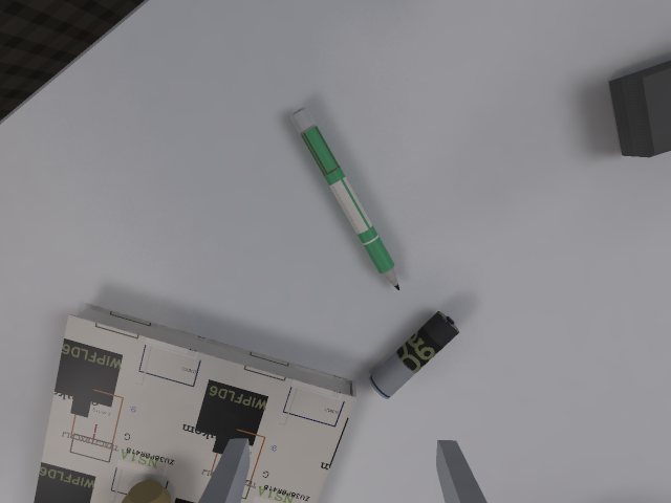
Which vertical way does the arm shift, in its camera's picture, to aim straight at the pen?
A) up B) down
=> A) up
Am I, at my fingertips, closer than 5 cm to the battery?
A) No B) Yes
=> A) No
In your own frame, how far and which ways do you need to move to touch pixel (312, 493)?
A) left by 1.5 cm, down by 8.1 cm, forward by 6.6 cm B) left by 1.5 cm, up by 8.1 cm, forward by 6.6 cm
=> A) left by 1.5 cm, down by 8.1 cm, forward by 6.6 cm
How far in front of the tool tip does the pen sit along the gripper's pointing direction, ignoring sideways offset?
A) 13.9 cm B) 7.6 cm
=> B) 7.6 cm
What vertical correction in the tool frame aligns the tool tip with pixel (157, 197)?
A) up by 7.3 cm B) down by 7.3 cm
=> A) up by 7.3 cm
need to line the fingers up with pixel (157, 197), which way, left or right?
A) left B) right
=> A) left
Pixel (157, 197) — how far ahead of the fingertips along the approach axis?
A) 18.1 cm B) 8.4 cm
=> B) 8.4 cm
